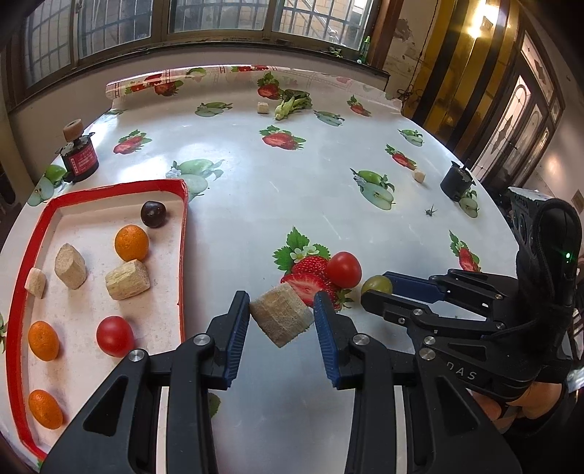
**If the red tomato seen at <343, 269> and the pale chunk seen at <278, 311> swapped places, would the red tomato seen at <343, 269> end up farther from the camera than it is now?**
no

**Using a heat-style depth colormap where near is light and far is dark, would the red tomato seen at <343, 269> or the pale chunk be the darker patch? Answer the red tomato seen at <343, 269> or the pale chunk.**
the red tomato

